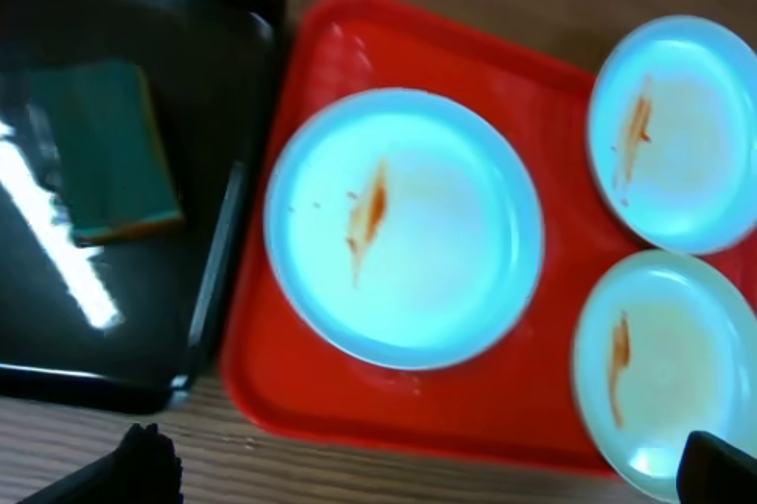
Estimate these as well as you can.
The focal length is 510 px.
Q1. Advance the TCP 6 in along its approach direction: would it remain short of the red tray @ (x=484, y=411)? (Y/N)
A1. Y

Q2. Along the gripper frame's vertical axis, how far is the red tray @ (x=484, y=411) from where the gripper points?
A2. 16.6 cm down

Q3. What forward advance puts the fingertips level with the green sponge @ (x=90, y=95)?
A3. 22.2 cm

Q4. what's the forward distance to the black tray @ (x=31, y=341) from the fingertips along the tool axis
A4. 16.5 cm

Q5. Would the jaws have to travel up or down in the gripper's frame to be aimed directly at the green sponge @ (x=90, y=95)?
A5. up

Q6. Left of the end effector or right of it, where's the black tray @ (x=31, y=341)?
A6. left

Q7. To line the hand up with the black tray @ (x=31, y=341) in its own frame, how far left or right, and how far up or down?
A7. 22.2 cm to the left / 8.1 cm down

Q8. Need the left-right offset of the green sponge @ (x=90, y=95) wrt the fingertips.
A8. 18.6 cm to the left

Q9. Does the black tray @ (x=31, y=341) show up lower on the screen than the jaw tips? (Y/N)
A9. N

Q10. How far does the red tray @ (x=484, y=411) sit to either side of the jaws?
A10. 3.9 cm to the right

